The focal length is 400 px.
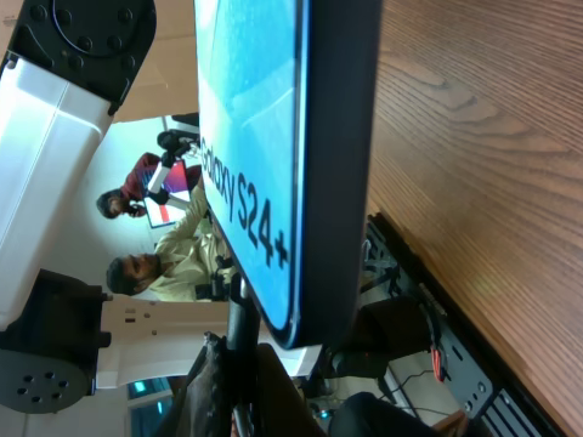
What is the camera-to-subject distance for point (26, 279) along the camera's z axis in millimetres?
229

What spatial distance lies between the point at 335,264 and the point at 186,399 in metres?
0.041

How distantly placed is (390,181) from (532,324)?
0.224 meters

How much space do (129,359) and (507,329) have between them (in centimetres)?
32.8

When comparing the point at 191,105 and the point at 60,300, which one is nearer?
the point at 60,300

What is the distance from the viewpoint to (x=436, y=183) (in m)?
0.424

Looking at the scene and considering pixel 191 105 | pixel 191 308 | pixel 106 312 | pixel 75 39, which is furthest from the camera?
pixel 191 105

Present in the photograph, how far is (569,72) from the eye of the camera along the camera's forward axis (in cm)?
27.2

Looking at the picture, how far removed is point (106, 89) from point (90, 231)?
3878 mm

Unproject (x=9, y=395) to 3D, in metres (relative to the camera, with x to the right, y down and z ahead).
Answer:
(-0.195, 0.123, 0.252)

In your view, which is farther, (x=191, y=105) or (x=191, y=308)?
(x=191, y=105)

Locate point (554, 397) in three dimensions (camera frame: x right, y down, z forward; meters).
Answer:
(0.212, 0.145, 0.342)

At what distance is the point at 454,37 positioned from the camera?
35.5 centimetres

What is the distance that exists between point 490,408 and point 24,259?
0.413 meters

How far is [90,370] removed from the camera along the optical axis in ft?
0.888

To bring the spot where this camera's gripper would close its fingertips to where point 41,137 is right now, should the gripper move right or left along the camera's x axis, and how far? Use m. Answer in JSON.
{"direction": "left", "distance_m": 0.121}

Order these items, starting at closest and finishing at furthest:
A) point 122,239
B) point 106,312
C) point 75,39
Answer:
point 75,39
point 106,312
point 122,239

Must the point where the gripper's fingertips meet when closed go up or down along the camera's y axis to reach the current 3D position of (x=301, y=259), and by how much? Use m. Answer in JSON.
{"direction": "up", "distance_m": 0.030}

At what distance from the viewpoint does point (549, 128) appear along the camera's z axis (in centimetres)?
29.3

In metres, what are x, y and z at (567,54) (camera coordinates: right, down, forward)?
(0.176, -0.106, 0.270)

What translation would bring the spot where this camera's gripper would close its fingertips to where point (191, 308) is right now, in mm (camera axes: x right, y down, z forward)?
(-80, 46, 251)

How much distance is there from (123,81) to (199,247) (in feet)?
5.426

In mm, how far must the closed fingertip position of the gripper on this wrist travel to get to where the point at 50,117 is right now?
172

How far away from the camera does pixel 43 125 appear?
19.1cm

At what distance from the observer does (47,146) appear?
0.645ft

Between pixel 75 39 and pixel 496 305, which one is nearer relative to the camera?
pixel 75 39

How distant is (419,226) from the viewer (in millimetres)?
469
